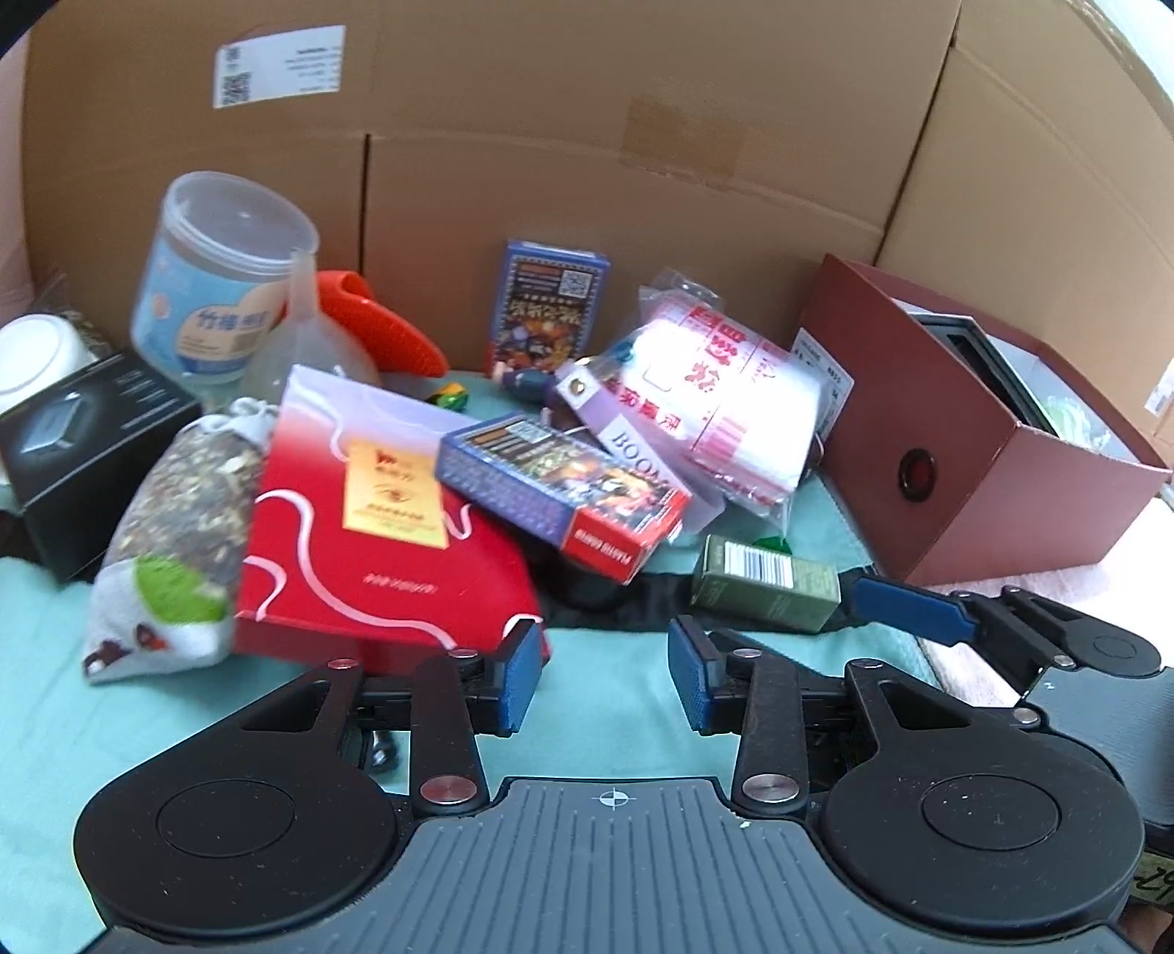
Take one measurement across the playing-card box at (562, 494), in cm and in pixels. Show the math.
Actual size: about 9.0 cm
Edges: (445, 440), (663, 540)
Size in the image = sqrt((663 - 445)^2 + (540 - 440)^2) = 240 px
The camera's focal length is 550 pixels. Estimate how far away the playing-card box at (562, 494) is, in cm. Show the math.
Depth = focal length * actual size / size in the image = 550 * 9.0 / 240 = 20.6 cm
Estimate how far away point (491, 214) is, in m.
0.276
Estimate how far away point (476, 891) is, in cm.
4.4
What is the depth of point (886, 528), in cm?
26.0
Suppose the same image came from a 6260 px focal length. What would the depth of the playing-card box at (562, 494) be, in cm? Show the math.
Depth = focal length * actual size / size in the image = 6260 * 9.0 / 240 = 234.8 cm
